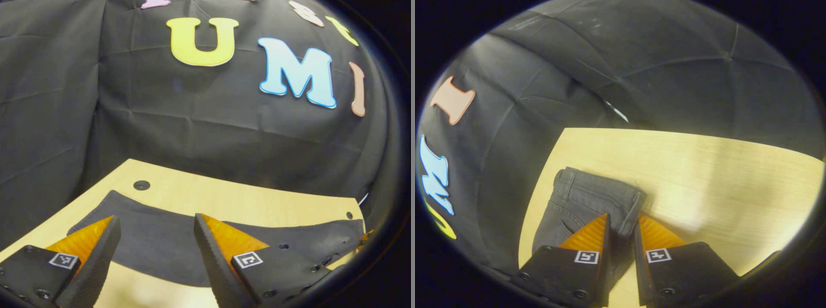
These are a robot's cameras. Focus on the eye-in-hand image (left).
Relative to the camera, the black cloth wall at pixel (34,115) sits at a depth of 503 millimeters.
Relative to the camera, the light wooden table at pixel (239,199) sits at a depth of 588 millimeters.
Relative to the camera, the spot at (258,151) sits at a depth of 797 millimeters.
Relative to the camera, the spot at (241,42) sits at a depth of 614 millimeters.
